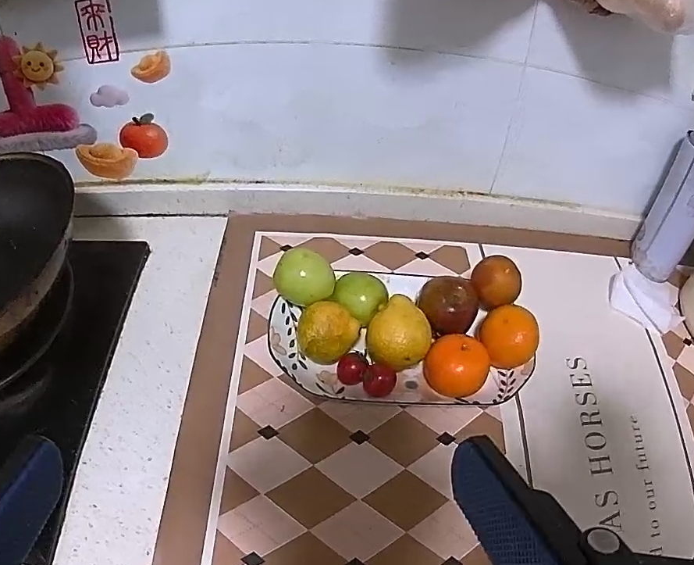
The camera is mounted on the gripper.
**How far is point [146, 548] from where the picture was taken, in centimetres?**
about 32.8 centimetres

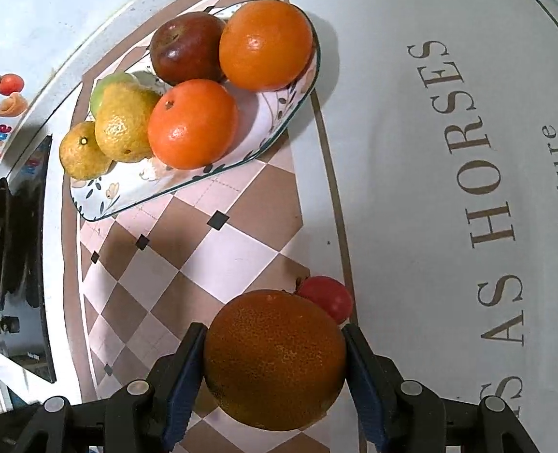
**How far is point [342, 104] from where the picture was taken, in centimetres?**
about 18.1 centimetres

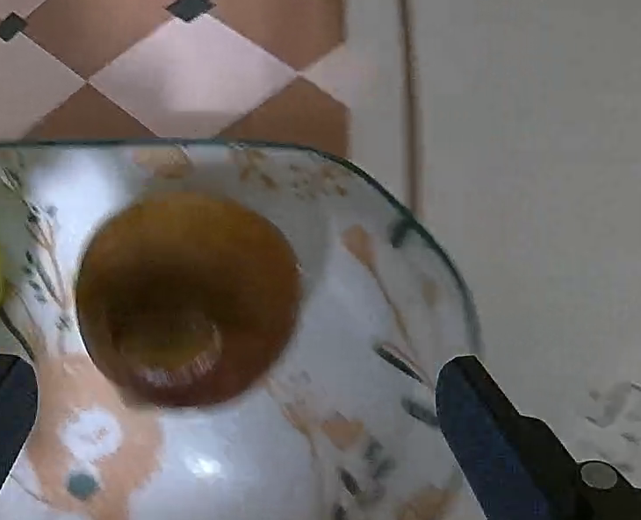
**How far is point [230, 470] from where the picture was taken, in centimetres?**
about 18.1 centimetres

